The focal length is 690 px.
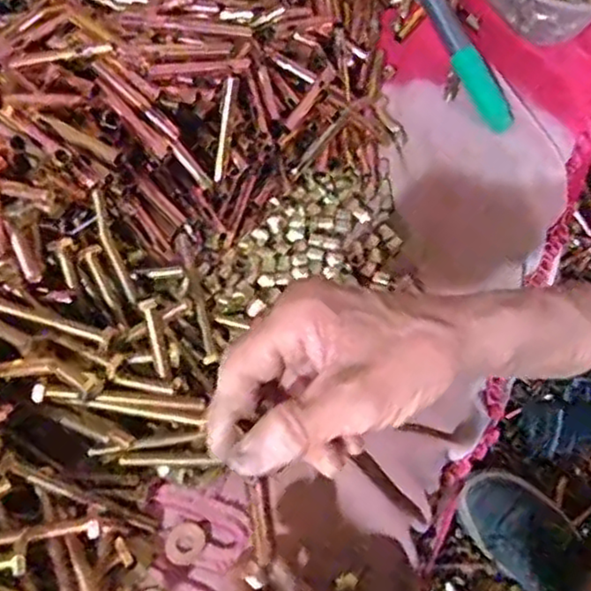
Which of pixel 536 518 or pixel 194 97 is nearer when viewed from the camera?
pixel 194 97

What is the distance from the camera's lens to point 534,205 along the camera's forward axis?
0.622 meters

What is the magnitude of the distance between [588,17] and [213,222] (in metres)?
0.411

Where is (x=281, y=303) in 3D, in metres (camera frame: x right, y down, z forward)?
(-0.006, 0.003, 0.322)

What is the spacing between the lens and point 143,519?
0.462m

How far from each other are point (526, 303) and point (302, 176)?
0.305m

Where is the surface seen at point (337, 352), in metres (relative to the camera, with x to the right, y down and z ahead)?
(0.019, 0.025, 0.317)

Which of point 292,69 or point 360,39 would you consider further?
point 360,39

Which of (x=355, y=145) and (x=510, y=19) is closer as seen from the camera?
(x=355, y=145)

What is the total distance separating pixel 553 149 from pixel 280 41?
0.272 meters

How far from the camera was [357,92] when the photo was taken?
656 millimetres

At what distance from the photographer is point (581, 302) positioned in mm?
336

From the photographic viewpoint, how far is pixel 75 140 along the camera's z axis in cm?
48.4

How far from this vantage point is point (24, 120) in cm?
48.5

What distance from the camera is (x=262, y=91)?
0.565m

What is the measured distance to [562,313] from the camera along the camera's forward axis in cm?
33.1

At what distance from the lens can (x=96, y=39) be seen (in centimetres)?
51.7

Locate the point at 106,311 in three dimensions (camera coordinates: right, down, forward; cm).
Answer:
(-13.3, 1.0, 50.5)

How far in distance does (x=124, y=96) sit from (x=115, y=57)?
1.19 inches

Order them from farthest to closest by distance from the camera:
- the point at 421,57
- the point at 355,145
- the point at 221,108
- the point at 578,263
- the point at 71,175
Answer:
the point at 578,263 > the point at 421,57 > the point at 355,145 > the point at 221,108 > the point at 71,175

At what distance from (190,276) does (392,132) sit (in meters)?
0.239

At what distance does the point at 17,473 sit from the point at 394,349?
251 millimetres

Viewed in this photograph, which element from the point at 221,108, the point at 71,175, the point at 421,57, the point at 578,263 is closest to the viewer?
the point at 71,175
